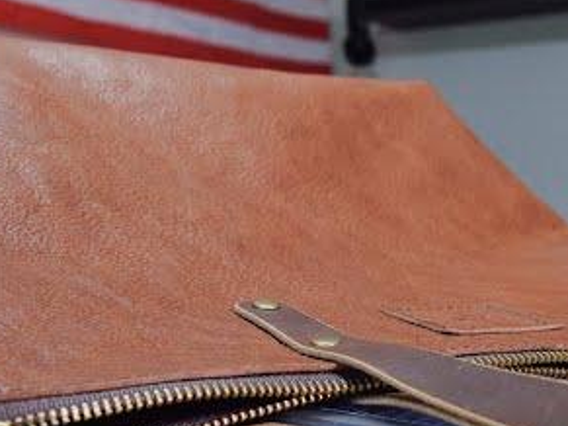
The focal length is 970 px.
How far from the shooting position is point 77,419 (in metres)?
0.33

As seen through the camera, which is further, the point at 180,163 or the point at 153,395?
the point at 180,163

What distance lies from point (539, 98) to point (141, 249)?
2103 mm

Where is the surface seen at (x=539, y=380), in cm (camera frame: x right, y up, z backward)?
(8, -5, -31)

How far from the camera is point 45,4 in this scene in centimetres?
206

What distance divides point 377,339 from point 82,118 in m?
0.21

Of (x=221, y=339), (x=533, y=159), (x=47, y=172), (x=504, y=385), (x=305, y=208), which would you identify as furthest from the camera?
(x=533, y=159)

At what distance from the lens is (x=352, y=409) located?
1.20ft

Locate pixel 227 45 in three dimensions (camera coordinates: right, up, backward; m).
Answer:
(-0.14, 0.42, -2.51)

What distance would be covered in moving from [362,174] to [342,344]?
0.27 meters

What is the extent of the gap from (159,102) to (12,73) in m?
0.08

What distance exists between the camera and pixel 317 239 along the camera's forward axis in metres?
0.56

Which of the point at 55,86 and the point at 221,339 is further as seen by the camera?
the point at 55,86

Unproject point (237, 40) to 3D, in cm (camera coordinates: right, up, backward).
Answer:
(-12, 44, -254)

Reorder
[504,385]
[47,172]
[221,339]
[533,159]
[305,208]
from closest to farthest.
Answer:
[504,385] → [221,339] → [47,172] → [305,208] → [533,159]

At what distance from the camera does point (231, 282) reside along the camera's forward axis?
0.48 m

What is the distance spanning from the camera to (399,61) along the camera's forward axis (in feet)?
9.04

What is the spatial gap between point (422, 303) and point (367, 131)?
0.21m

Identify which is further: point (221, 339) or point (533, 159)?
point (533, 159)

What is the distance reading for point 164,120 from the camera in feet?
1.82

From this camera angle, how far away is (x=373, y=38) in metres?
2.81

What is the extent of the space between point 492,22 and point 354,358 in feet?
7.45

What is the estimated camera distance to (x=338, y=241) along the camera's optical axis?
567 mm
